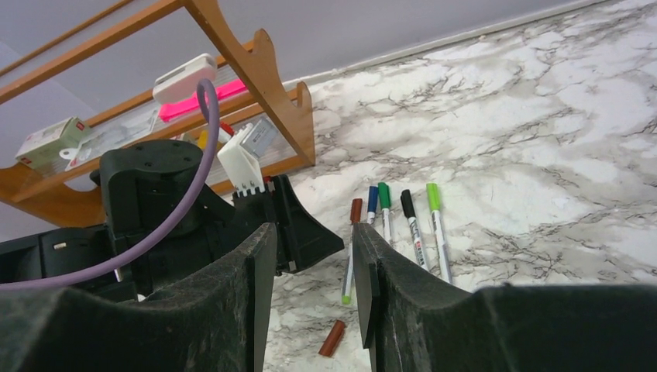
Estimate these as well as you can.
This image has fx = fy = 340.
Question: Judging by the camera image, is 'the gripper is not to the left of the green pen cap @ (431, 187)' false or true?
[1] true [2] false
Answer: 2

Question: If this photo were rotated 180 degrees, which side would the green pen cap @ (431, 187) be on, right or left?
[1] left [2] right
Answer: 1

